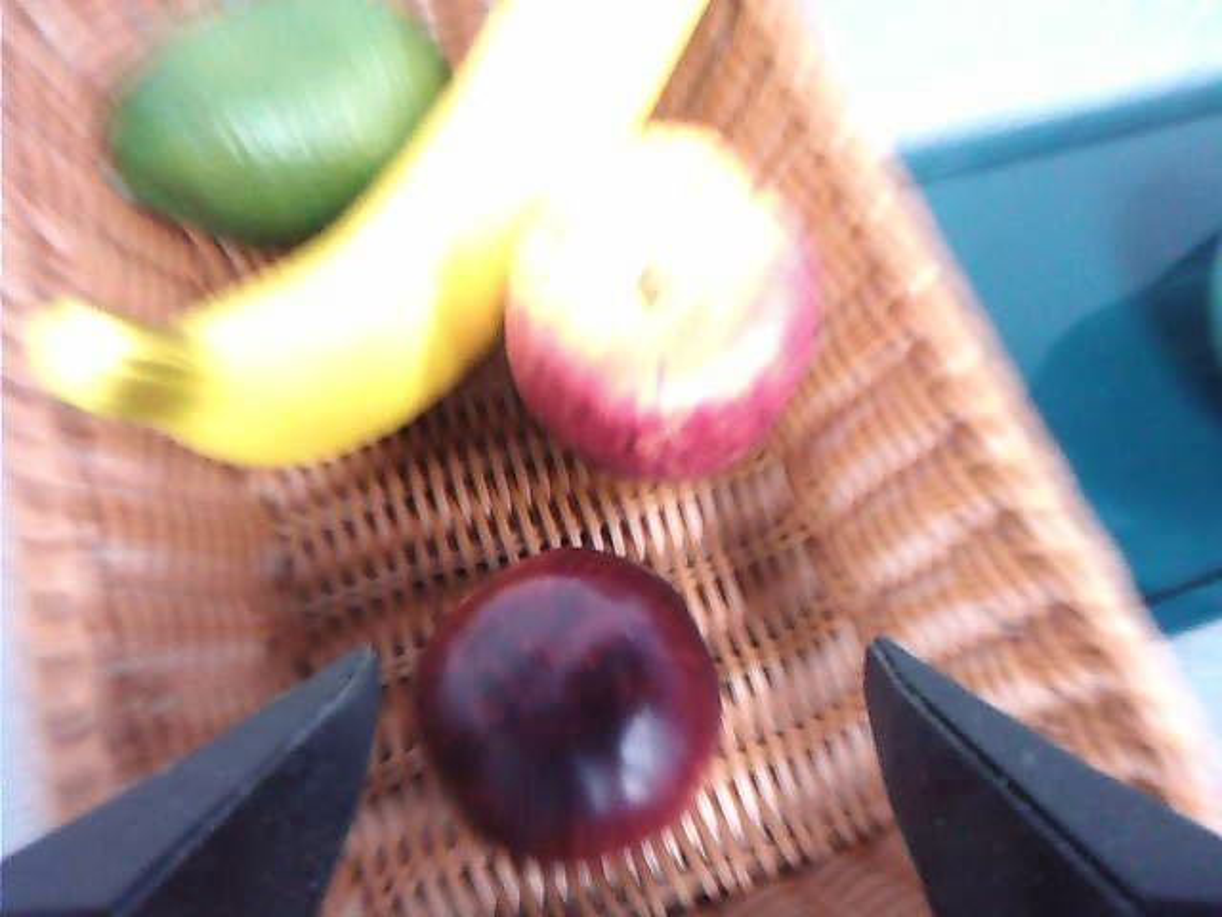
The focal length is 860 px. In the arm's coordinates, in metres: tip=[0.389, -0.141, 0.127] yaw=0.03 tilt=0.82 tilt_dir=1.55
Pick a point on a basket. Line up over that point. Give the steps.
Basket: pixel (917, 574)
Where the gripper would land: (624, 709)
Gap right in the image ~ 0.068 m
Gap up in the image ~ 0.036 m
Image right, in the arm's axes = (cos(yaw), sin(yaw)) = (cos(0.03), sin(0.03)) = (1.000, 0.030)
Image up, in the arm's axes = (-sin(yaw), cos(yaw)) = (-0.030, 1.000)
Move = gap right * image right + gap up * image up = 0.068 * (1.000, 0.030) + 0.036 * (-0.030, 1.000) = (0.067, 0.038) m
Goal = tip + move = (0.389, -0.141) + (0.067, 0.038) = (0.456, -0.103) m
Length of the move = sqrt(0.067**2 + 0.038**2) = 0.077 m
Lined up before moving (within 0.02 m)? 0.077 >= 0.02, so no
